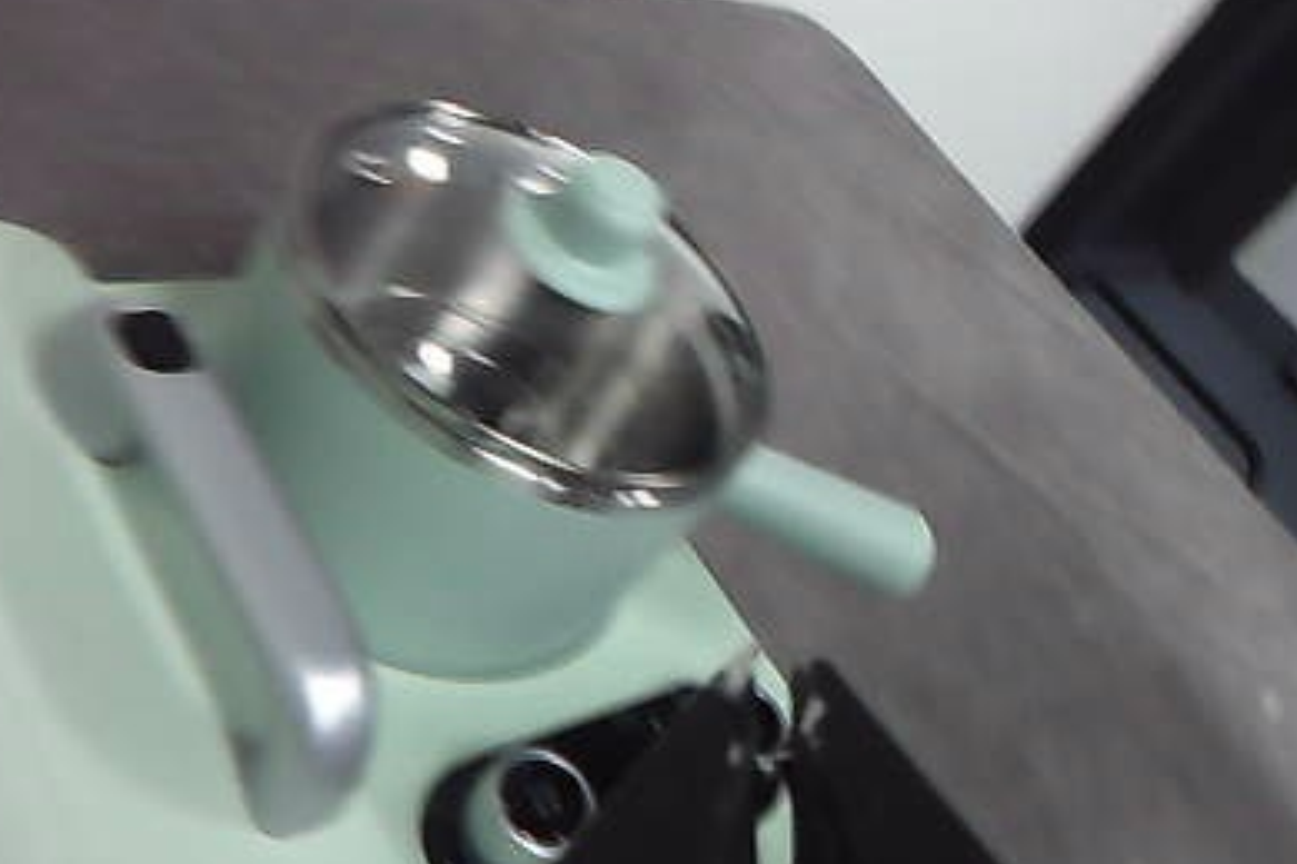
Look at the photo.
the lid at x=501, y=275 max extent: 15.4 centimeters
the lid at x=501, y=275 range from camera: 42.3 centimeters
